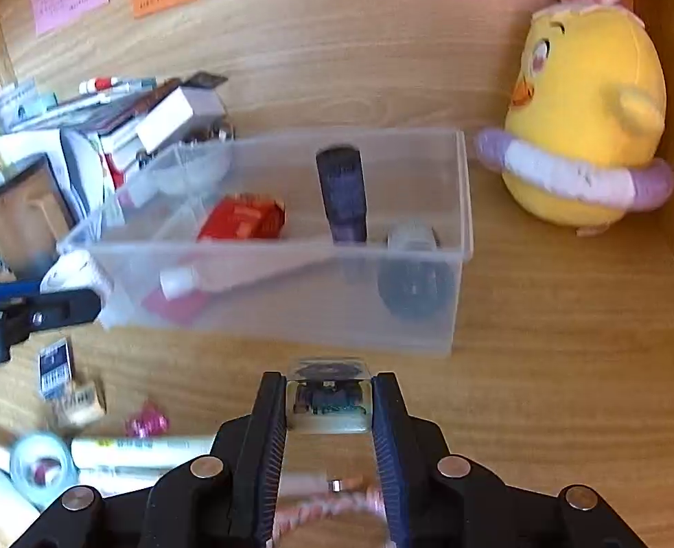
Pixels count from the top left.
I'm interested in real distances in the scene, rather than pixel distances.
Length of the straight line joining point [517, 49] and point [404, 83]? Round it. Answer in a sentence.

The actual distance between point [517, 49] and point [404, 83] is close to 5 in.

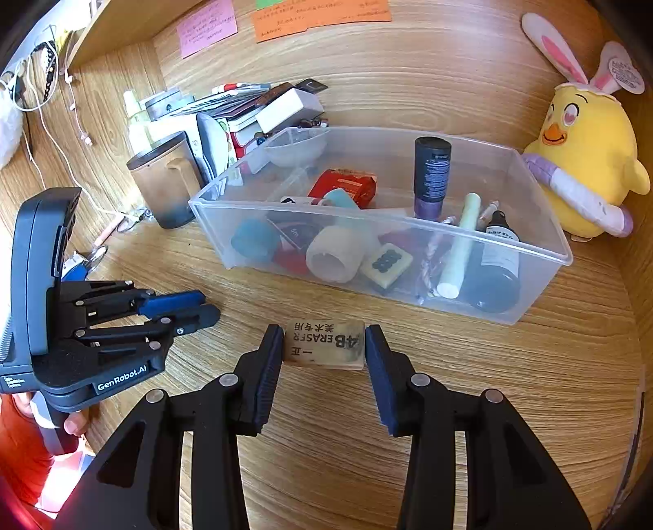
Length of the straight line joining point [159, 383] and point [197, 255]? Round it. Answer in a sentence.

The actual distance between point [159, 383] and point [197, 255] is close to 6 in.

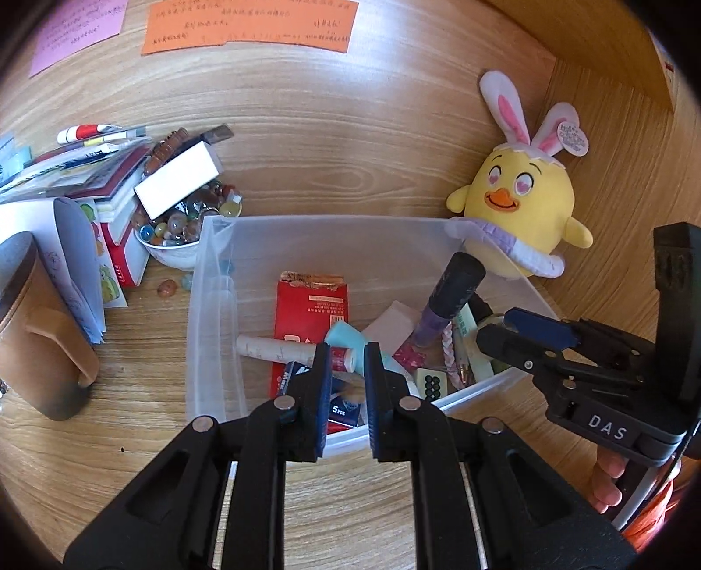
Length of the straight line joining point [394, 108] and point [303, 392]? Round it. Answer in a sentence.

The actual distance between point [394, 108] and point [303, 392] is close to 12 in.

